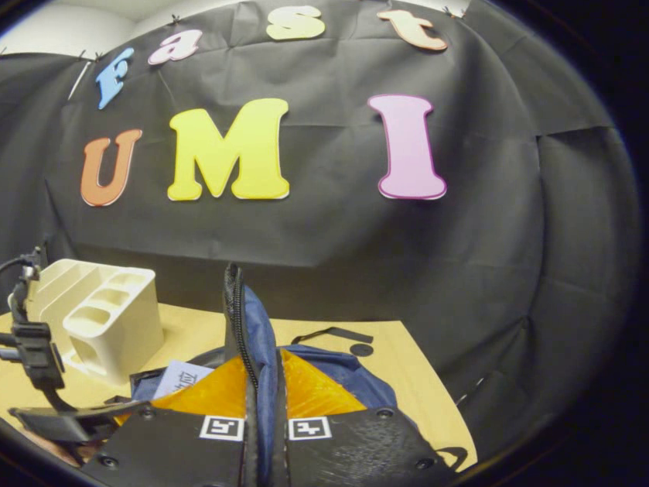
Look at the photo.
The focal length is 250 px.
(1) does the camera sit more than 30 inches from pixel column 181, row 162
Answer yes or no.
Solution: No
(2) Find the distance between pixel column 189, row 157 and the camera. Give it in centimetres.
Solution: About 58.9 centimetres
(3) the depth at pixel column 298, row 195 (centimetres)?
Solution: About 58.3 centimetres
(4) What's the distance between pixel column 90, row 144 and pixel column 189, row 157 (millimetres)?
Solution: About 493 millimetres
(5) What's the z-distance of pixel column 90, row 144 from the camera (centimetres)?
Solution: About 55.9 centimetres
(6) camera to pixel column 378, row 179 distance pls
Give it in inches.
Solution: About 21.7 inches
